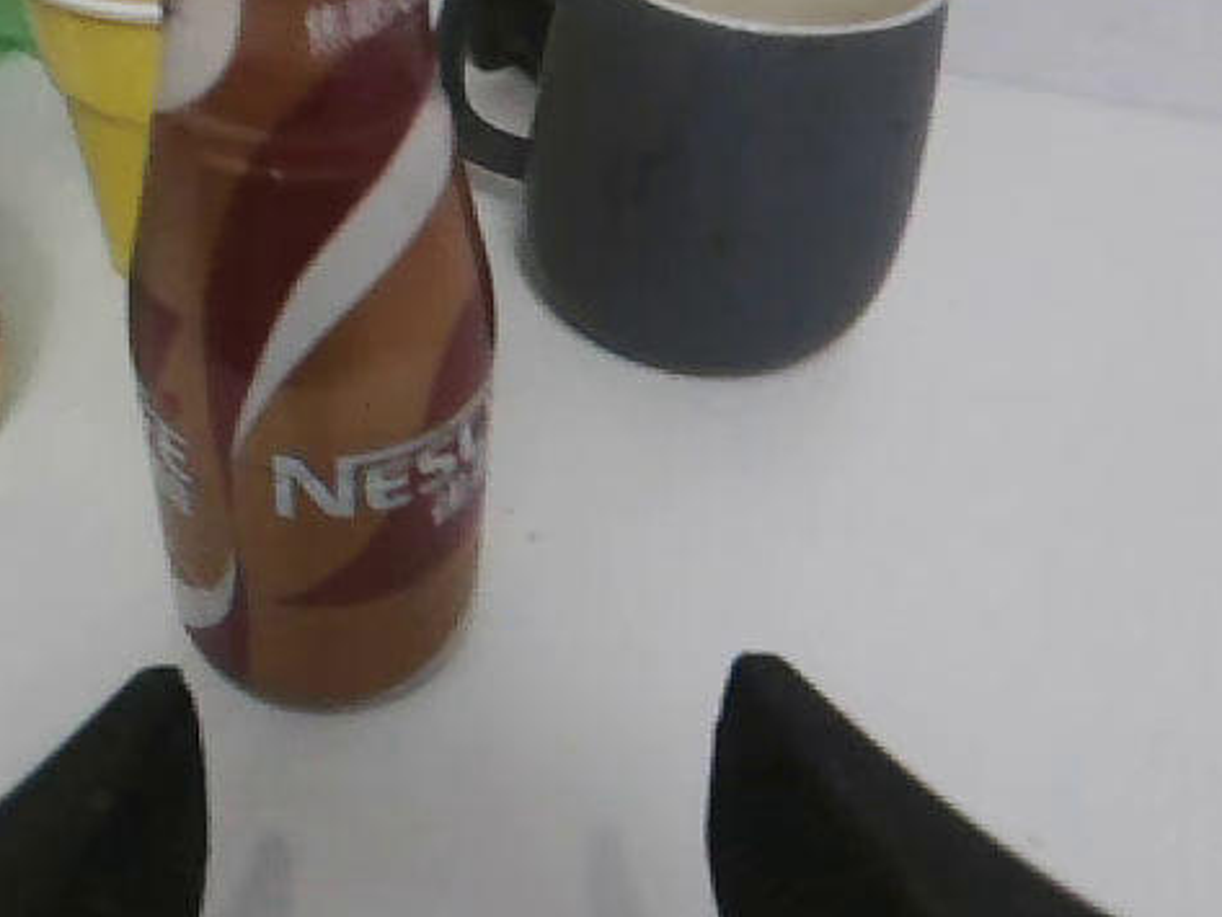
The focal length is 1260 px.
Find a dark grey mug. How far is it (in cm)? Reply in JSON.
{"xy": [732, 148], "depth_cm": 25.2}
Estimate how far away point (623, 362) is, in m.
0.297
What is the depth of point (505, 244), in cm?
32.8
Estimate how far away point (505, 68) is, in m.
0.393
